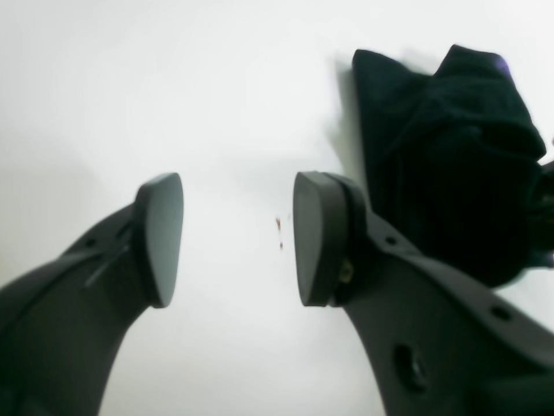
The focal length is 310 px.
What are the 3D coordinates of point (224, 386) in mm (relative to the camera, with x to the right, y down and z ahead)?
(-34, 113, 195)

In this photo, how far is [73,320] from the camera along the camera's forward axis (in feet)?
0.210

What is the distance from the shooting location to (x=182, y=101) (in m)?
0.228

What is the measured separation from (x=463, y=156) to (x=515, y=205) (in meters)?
0.054

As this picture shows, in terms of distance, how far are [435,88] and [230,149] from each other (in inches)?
7.73

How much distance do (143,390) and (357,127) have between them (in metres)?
0.263

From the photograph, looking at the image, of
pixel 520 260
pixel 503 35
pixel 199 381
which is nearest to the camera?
pixel 199 381

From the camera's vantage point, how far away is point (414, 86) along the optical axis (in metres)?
0.307

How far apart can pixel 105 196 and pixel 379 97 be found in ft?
0.800

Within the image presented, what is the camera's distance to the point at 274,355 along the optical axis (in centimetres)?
21.3

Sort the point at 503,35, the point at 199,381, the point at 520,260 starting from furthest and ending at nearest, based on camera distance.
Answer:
the point at 503,35 → the point at 520,260 → the point at 199,381

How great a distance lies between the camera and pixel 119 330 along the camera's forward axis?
0.266 feet

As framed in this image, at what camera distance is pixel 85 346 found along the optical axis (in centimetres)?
6.8

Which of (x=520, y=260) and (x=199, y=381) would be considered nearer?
(x=199, y=381)

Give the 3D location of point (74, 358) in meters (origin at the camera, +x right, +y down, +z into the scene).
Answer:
(-0.045, 0.033, 0.064)

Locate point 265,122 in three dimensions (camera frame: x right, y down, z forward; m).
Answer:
(-0.010, -0.069, 0.255)

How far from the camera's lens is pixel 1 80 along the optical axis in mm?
180

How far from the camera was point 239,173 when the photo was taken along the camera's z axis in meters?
0.235

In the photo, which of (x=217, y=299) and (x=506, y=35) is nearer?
(x=217, y=299)

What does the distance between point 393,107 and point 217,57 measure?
160 millimetres

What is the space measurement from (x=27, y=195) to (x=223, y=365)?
6.30 inches

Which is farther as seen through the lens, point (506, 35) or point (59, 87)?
point (506, 35)

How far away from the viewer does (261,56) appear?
10.57 inches
